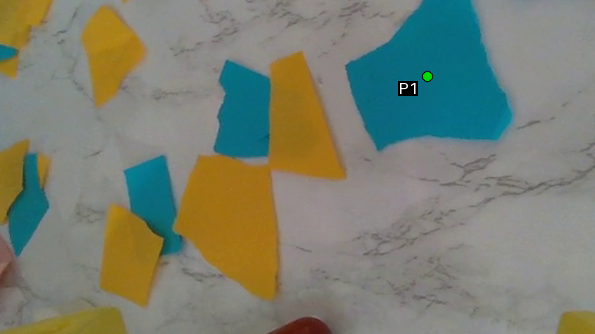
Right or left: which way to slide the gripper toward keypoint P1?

right

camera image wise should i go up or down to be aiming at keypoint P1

up

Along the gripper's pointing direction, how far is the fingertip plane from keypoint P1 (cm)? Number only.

12

